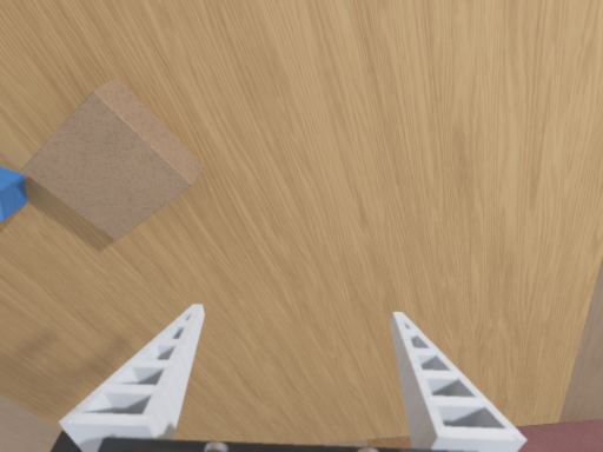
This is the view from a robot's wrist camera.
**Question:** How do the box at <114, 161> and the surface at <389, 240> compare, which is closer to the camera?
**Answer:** the box at <114, 161>

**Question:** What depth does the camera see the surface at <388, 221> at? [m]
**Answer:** approximately 0.326 m

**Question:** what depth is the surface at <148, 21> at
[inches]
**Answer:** approximately 9.1 in

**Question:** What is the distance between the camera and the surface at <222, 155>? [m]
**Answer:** approximately 0.291 m

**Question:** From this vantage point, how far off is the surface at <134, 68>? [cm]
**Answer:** approximately 25.1 cm

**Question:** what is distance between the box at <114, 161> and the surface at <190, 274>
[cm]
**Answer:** approximately 16.5 cm

